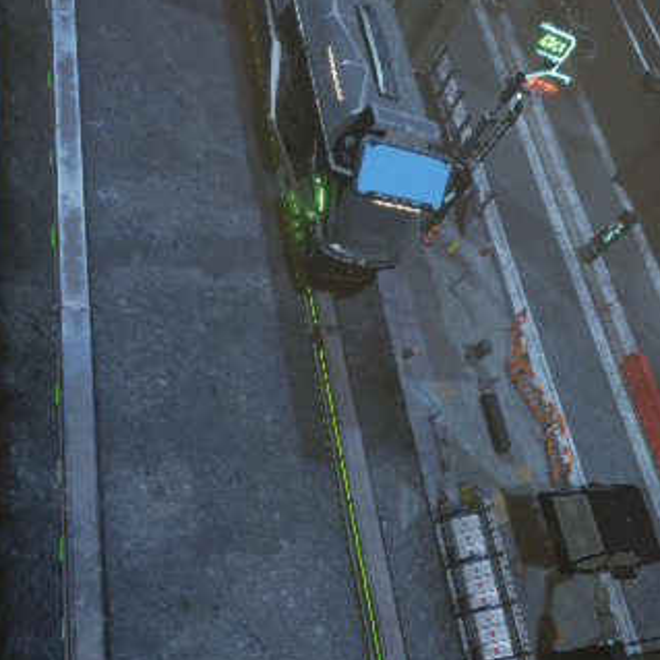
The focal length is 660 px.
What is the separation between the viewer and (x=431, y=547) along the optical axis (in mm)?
16499

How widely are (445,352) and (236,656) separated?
415 inches

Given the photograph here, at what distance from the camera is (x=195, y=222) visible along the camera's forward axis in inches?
791

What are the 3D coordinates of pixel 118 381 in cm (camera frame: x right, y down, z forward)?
(-506, 136, 1643)

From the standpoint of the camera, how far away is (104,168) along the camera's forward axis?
19.7 meters

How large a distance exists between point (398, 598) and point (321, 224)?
983 centimetres

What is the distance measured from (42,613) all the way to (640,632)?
51.5 feet

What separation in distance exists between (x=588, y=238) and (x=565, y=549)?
15.3 metres

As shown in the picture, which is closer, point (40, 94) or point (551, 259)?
point (40, 94)

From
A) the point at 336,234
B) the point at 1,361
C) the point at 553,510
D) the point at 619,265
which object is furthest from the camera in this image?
the point at 619,265

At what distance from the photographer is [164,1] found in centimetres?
2464

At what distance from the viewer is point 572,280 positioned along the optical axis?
24.9m

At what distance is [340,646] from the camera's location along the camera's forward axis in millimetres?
14996

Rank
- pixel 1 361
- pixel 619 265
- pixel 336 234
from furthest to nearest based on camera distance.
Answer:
pixel 619 265
pixel 336 234
pixel 1 361

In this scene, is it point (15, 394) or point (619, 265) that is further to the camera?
point (619, 265)

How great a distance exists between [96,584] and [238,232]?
11089 millimetres

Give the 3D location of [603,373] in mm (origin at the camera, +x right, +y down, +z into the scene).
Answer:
(9738, 1608, 22868)

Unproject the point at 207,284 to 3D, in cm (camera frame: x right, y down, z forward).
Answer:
(-333, -113, 1908)

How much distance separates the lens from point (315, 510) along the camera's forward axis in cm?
1668

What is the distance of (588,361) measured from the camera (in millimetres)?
22879

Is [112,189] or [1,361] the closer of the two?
[1,361]

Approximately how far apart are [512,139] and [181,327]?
17.1m

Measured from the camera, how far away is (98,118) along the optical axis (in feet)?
67.6
